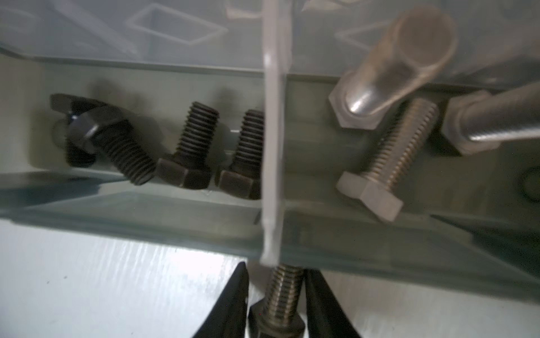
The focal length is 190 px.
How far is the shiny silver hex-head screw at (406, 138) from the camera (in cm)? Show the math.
Actual span: about 4.8 cm
Edges: (363, 203), (431, 102)
Span in the image = sqrt((431 - 363)^2 + (203 - 102)^2) = 122 px
Distance from the camera = focal length * actual span / span in the image = 190 * 4.8 / 122 = 7.5 cm
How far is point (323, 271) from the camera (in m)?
0.096
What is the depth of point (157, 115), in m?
0.097
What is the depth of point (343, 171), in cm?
9.3
